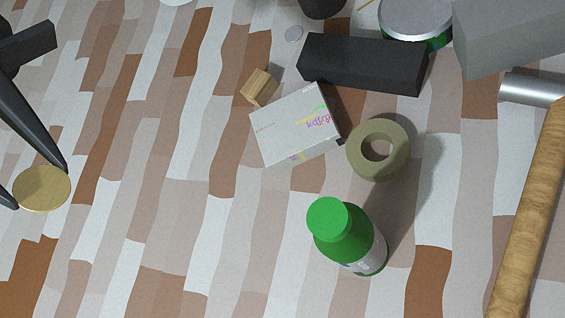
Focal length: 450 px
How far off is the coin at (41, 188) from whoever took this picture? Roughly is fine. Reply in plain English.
It's roughly 22 cm from the lens.

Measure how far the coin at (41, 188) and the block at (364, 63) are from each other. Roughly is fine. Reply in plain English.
Approximately 34 cm.

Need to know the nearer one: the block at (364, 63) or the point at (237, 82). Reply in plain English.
The closer one is the block at (364, 63).

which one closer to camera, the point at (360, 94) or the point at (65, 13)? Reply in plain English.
The point at (360, 94), it seems.

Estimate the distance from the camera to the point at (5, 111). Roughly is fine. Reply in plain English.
23 cm or so.

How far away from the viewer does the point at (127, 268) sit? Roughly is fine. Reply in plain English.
It's 52 cm away.

